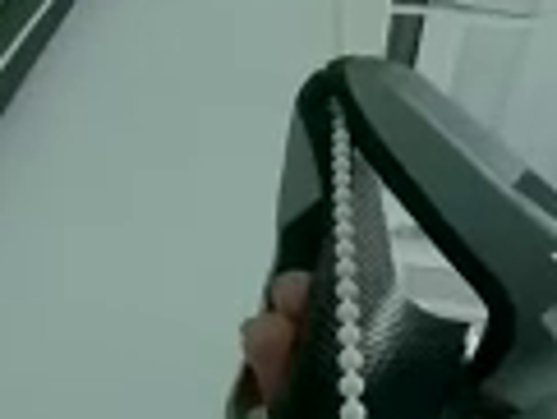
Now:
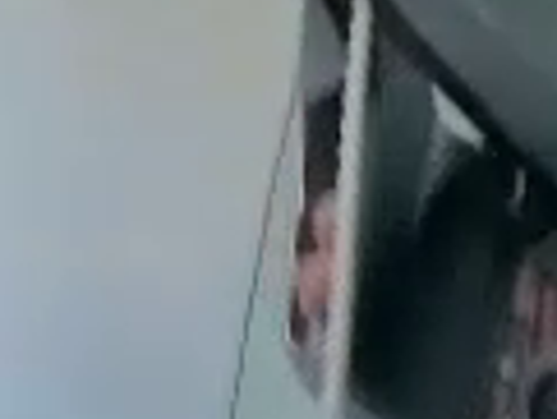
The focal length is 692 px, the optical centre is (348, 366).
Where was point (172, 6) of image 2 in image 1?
out of view
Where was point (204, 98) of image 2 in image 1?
out of view
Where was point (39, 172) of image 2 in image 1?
out of view
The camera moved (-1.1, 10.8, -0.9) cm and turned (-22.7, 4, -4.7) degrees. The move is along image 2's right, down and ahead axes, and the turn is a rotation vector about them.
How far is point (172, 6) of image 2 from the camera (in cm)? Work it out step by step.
In image 1: out of view, so can't triangulate
Estimated depth ≈ 27.9 cm
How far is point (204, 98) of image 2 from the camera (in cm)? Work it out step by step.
In image 1: out of view, so can't triangulate
Estimated depth ≈ 27.5 cm
